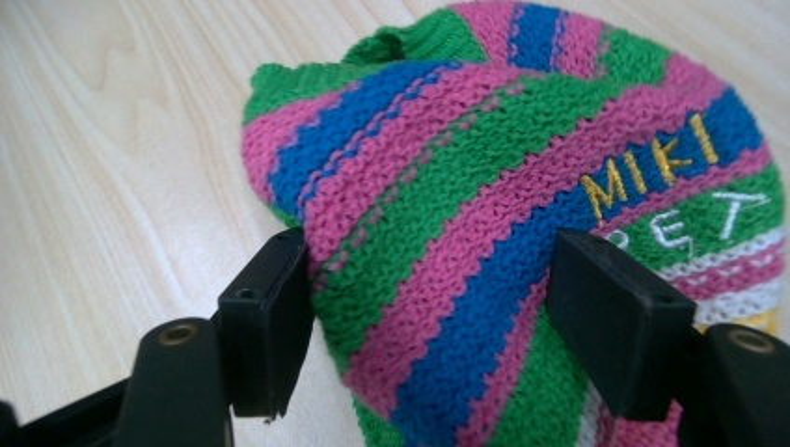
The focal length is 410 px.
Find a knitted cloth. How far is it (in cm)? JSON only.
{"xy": [505, 123], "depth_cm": 8.1}
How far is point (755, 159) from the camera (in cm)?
8.8
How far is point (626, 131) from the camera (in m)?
0.088
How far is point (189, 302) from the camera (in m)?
0.149
